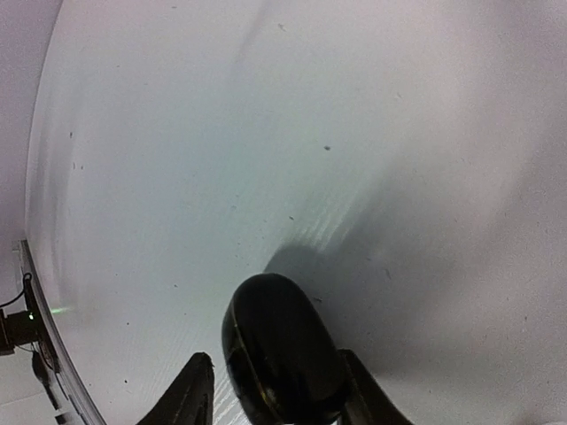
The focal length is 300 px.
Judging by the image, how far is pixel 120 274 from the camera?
0.19 m

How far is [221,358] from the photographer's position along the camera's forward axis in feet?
0.43

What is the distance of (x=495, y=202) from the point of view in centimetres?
6.5

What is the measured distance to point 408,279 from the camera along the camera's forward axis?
0.08 meters

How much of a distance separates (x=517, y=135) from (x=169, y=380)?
0.21 metres

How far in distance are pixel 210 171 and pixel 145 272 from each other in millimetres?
82

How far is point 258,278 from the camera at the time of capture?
0.309ft

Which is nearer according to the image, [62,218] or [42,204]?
[62,218]

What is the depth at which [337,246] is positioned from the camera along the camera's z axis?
0.308ft

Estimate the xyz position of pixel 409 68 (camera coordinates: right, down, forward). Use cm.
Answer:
(3.8, -4.1, 7.5)

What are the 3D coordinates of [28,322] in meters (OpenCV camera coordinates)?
(-0.454, 0.200, 0.402)

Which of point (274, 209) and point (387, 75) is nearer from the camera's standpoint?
point (387, 75)

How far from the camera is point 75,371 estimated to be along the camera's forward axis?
0.35 metres

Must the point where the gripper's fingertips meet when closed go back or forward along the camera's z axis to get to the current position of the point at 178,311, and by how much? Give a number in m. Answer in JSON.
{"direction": "forward", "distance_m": 0.055}

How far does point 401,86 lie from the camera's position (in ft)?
0.25

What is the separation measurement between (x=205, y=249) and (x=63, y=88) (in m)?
0.30

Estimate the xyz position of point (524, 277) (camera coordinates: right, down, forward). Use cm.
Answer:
(6.5, 1.7, 6.1)

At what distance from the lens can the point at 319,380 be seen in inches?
2.86

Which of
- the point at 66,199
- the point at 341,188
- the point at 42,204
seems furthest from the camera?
the point at 42,204

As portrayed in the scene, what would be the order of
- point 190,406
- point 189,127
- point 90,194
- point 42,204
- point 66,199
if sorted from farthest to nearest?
point 42,204
point 66,199
point 90,194
point 189,127
point 190,406

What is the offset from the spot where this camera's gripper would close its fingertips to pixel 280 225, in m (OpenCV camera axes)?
(0.002, -0.048, 0.012)

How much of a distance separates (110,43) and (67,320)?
0.34m

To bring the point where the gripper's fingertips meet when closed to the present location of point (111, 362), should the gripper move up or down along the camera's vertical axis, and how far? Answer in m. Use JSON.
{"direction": "down", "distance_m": 0.087}

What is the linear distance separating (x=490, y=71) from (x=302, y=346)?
91mm

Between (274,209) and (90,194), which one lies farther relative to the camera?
(90,194)

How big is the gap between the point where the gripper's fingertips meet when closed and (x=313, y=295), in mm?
28
